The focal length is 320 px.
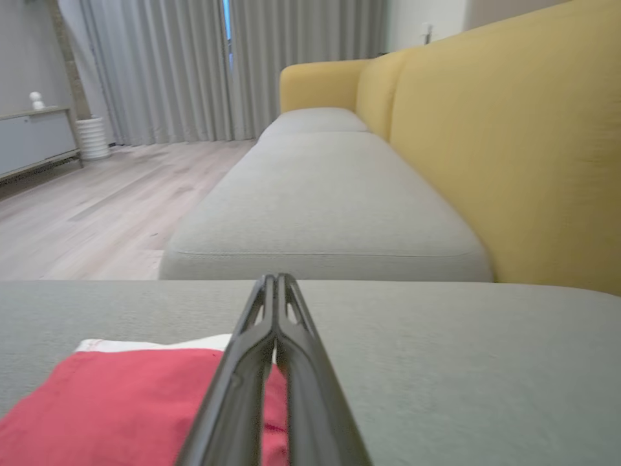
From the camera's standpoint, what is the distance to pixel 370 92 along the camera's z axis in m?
1.861

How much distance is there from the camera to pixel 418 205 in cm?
64.5

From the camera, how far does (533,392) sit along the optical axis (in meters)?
0.240

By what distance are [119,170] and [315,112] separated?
1580mm

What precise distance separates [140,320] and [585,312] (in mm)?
450

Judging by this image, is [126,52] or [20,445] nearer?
[20,445]

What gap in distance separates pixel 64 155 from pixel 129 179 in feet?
2.300

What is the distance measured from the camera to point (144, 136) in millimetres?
3444

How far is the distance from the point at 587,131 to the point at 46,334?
2.083 ft

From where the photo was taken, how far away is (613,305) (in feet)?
1.171

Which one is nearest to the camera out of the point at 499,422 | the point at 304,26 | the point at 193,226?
the point at 499,422

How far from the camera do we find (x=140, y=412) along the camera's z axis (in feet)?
0.520

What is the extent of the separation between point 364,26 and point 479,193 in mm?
3040

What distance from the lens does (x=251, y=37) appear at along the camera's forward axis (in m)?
3.109

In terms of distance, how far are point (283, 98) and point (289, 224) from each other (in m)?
2.329

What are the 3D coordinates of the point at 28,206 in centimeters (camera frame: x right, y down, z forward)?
(-168.7, -17.1, 172.6)

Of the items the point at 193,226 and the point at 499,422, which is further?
the point at 193,226

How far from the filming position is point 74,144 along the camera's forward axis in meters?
2.433

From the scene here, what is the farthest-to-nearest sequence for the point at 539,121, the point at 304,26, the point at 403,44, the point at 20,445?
the point at 304,26
the point at 403,44
the point at 539,121
the point at 20,445

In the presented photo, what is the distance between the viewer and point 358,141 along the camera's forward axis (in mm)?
1217

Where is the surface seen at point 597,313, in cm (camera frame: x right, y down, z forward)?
(29.0, 8.2, 34.2)

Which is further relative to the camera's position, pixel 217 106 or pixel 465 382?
pixel 217 106

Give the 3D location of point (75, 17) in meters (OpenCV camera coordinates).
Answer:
(-2.225, -2.061, 2.871)
